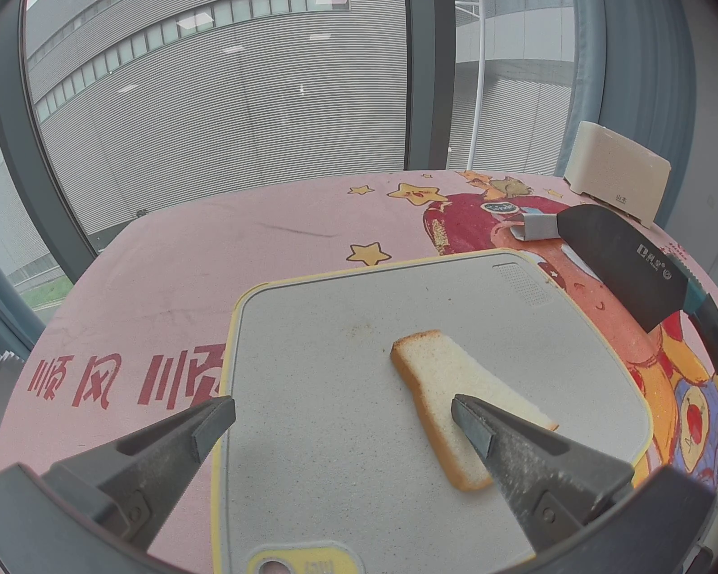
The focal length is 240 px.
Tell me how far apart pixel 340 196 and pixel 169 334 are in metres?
0.269

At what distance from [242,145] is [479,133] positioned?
77.9 cm

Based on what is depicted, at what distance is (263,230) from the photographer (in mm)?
251

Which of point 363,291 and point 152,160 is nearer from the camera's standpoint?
point 363,291

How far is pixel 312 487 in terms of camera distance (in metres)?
0.077

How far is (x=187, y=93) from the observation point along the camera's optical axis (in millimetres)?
447

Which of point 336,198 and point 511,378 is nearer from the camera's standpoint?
point 511,378

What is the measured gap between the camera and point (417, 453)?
0.290 feet

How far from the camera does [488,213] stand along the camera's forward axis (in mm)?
283

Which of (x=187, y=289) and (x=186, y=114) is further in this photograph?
(x=186, y=114)

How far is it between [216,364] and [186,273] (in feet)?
0.406

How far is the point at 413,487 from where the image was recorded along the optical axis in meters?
0.078

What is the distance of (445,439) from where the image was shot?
8.5cm

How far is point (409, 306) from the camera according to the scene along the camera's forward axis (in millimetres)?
156

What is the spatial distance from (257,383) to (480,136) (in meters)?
0.961

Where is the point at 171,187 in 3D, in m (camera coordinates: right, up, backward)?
(-0.611, 0.332, -0.604)

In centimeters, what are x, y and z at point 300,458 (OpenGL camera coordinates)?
(-2.4, -7.4, -8.6)
